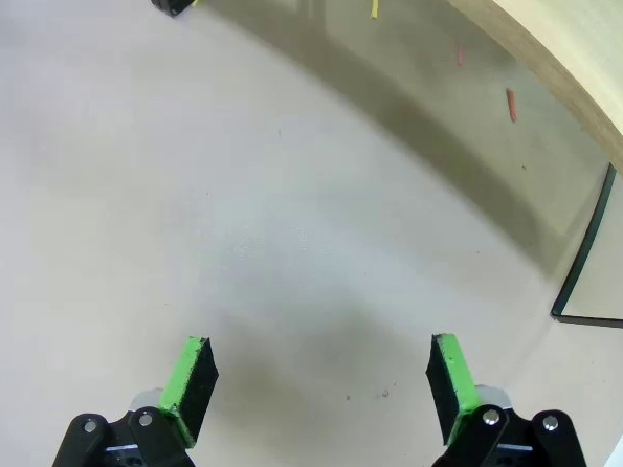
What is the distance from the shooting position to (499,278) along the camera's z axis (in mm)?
260

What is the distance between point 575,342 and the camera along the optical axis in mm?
263

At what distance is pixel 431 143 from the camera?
0.867 ft

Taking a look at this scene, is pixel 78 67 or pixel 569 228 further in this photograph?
pixel 569 228

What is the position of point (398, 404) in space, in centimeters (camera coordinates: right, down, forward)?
(6.0, 11.9, 24.1)

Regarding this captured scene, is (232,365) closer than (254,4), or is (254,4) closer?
(232,365)

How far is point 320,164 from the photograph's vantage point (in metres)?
0.253

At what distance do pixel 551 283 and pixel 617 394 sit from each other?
163 millimetres

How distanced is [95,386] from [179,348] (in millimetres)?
72

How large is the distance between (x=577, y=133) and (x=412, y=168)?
0.188 m

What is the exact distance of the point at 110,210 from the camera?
0.764ft

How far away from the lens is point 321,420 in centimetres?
23.4

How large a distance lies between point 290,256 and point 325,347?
6.4 centimetres

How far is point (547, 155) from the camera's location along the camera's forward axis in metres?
0.278

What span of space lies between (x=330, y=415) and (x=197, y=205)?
165 millimetres

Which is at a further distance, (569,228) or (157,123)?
(569,228)

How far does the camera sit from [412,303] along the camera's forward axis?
0.819 feet

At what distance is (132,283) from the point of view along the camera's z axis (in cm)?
23.0

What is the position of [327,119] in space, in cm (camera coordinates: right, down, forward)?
(1.1, -7.9, 25.7)

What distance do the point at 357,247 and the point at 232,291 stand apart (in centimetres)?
8.6

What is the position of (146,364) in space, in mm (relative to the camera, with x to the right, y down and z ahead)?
(-110, 87, 225)
